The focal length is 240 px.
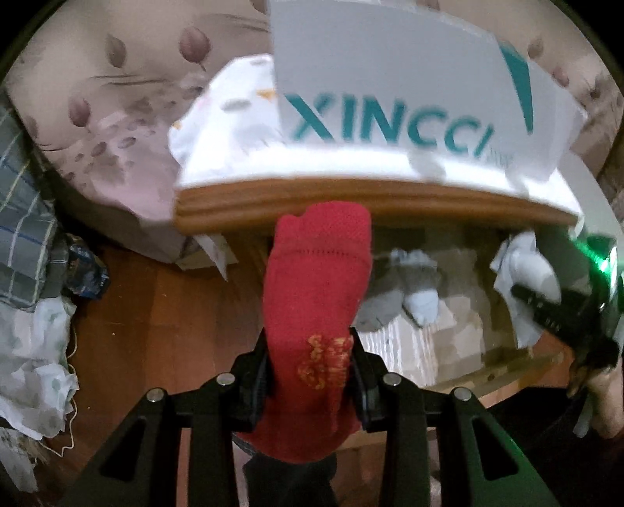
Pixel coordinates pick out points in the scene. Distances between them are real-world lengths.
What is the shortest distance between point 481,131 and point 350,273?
0.166 meters

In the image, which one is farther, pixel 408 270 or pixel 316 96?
pixel 408 270

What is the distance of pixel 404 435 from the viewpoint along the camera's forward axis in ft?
0.161

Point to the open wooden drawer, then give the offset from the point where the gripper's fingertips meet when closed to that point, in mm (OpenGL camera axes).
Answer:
(468, 374), offset (260, -141, -163)

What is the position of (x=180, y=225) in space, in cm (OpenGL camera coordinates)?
(-9.4, 3.0, -15.6)

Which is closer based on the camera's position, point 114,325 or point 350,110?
point 350,110

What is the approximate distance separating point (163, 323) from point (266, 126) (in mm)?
663

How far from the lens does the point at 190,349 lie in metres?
0.581

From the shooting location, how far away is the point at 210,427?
53 mm

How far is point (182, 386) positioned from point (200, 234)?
22.64 inches

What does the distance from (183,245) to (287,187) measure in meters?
0.478

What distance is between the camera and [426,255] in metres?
0.364

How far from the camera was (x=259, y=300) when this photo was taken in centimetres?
64.4

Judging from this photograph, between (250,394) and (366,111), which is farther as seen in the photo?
(366,111)

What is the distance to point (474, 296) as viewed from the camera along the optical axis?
34.7cm

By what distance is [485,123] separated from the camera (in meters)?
0.122

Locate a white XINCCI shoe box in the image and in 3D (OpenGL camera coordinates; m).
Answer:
(390, 90), at (0.054, 0.116, -0.119)

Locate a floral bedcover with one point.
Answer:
[98,117]

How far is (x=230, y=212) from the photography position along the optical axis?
0.504 feet

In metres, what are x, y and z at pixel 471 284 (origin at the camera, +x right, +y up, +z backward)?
(0.289, -0.032, -0.352)
